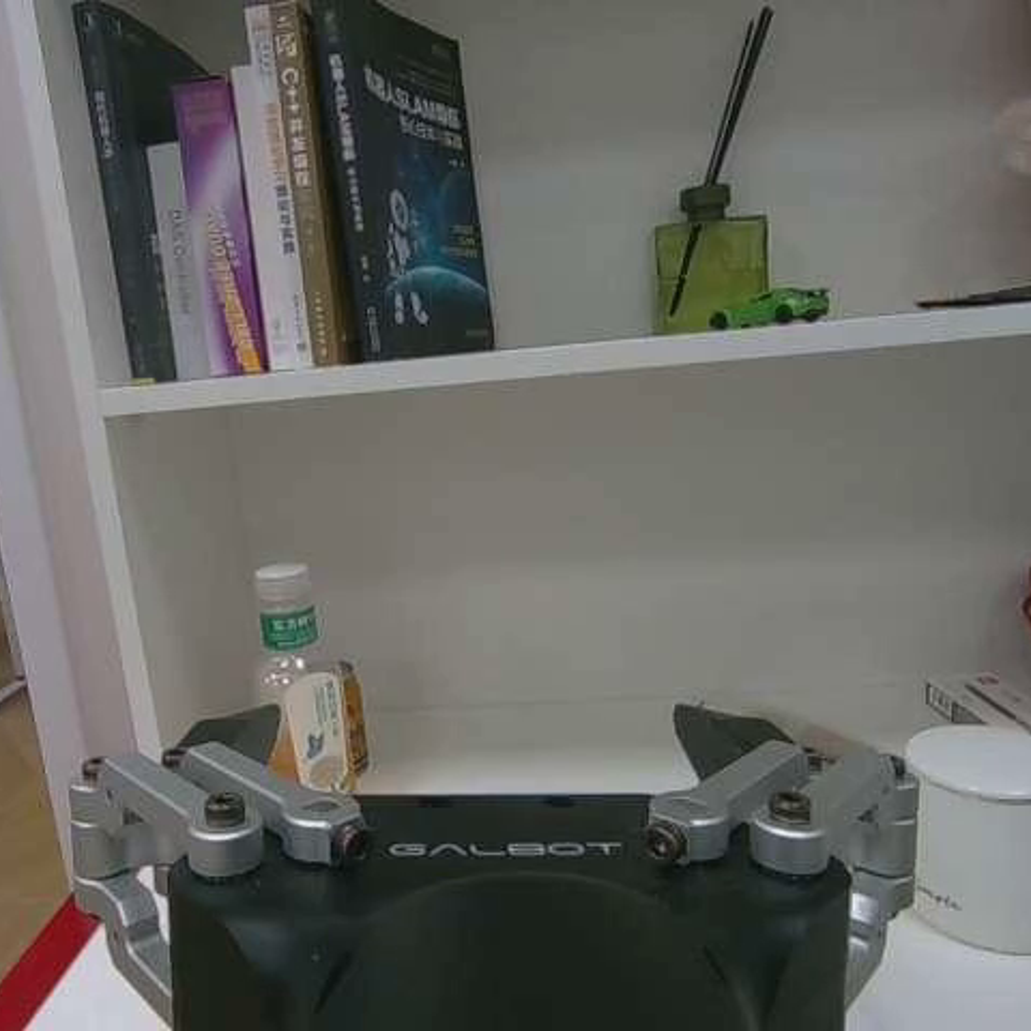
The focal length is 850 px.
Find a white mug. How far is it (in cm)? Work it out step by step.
Pixel: (991, 834)
Edge pixels: (1012, 731), (1012, 952)
Span in pixels = 952 - 731 = 221 px
Actual span ~ 11.9 cm
Distance = focal length * actual span / span in pixels = 850 * 11.9 / 221 = 45.8 cm
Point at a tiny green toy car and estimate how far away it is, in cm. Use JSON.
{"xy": [774, 308], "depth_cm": 56.8}
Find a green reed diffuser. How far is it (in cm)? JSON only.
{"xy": [709, 256], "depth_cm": 69.7}
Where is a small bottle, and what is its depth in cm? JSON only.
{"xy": [293, 677], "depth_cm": 61.9}
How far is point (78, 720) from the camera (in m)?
0.90
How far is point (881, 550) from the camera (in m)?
0.77
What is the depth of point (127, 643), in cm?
59.0
